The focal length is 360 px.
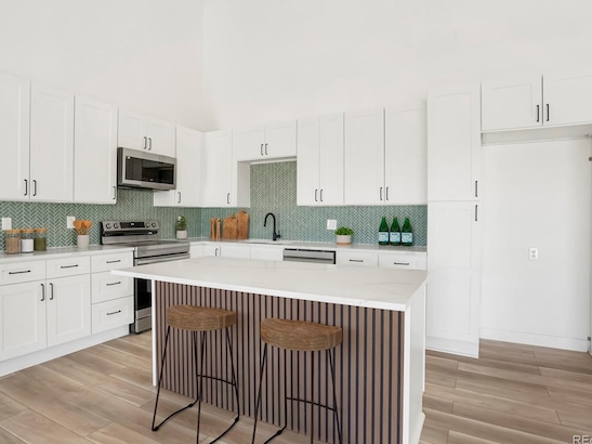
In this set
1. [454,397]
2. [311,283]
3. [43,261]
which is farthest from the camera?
[43,261]

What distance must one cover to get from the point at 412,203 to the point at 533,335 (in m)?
1.73

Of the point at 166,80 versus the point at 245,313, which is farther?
the point at 166,80

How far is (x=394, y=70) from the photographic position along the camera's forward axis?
3.94m

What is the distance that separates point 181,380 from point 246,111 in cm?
365

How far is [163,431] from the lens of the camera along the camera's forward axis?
212 cm

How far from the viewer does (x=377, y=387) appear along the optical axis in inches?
73.5

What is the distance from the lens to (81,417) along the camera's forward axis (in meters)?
2.26

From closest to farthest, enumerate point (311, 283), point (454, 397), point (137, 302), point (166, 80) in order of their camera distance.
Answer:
point (311, 283)
point (454, 397)
point (137, 302)
point (166, 80)

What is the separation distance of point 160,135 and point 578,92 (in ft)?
13.8

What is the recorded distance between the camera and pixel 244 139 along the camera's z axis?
4.74 m

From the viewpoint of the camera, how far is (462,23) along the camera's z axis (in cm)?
347

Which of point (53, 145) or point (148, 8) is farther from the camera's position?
point (148, 8)

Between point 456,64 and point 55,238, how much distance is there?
4471 millimetres

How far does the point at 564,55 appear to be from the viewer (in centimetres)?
329

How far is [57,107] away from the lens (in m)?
3.34

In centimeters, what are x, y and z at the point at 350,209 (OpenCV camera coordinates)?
(67, -15, 443)

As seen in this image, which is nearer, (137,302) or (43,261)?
(43,261)

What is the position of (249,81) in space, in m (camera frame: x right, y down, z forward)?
(-0.62, -1.86, 4.76)

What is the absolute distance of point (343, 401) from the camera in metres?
1.96

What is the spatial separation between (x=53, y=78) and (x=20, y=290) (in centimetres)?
206

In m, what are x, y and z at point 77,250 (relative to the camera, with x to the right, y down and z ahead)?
(-2.12, 0.28, 3.50)

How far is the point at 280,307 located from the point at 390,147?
236 centimetres
